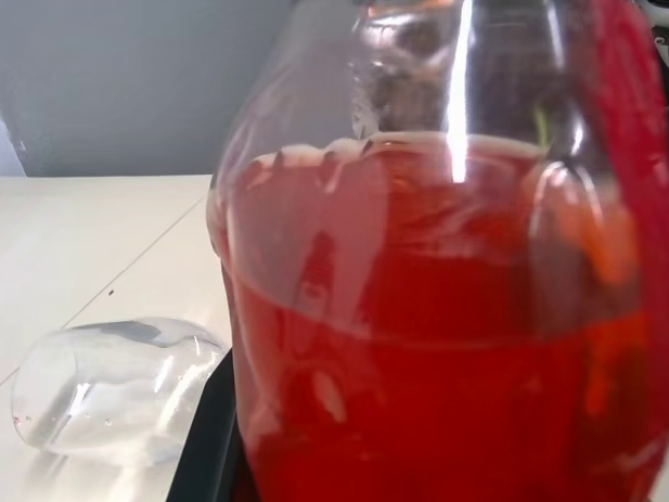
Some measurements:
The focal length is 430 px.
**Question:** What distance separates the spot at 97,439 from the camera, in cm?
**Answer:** around 21.7 centimeters

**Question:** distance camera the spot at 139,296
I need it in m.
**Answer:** around 0.348 meters

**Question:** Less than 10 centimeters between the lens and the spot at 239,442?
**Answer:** yes

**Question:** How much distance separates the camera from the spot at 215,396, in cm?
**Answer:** around 6.8 centimeters

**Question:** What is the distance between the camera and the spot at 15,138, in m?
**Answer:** around 0.681 meters

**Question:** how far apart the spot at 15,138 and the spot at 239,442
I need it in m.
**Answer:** around 0.822 meters

